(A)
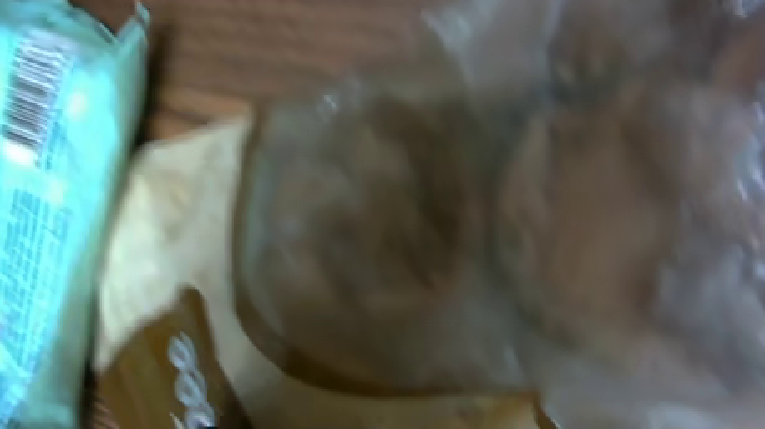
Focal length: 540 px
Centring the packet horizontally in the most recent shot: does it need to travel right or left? right
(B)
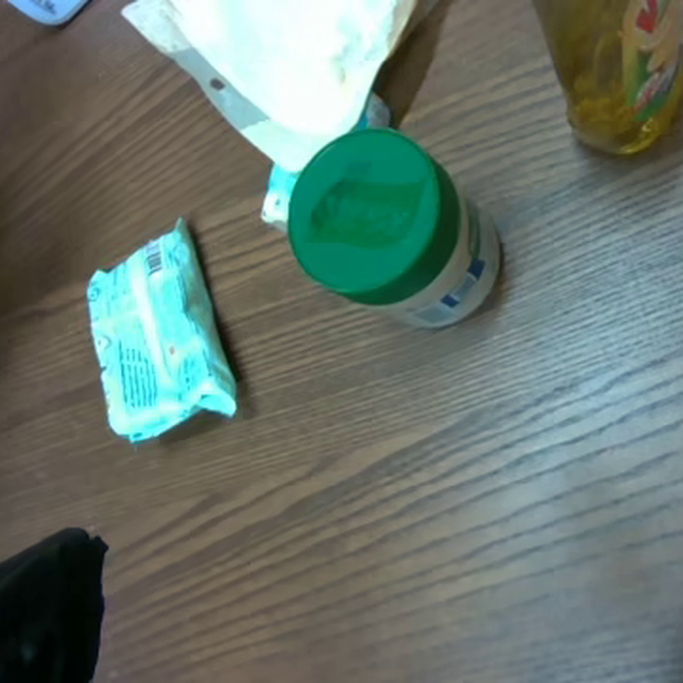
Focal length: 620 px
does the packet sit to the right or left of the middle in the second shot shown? left
